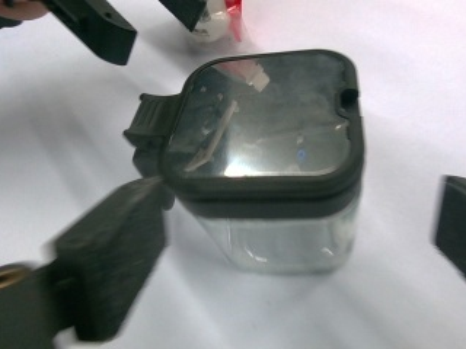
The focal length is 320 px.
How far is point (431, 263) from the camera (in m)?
0.162
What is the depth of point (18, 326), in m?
0.049
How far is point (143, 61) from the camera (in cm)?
31.1
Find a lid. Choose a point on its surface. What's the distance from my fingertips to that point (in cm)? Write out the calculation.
Where the fingertips would meet: pixel (299, 192), depth: about 11.2 cm
Lid: pixel (265, 144), depth: about 11.4 cm
Ahead = object depth - fingertip depth = 11.4 - 11.2 = 0.2 cm
Right of the fingertips: about -1.2 cm
Down from the fingertips: about -1.7 cm
Straight-line distance = sqrt(ahead^2 + right^2 + down^2) = sqrt(0.2^2 + (-1.2)^2 + (-1.7)^2) = 2.1 cm
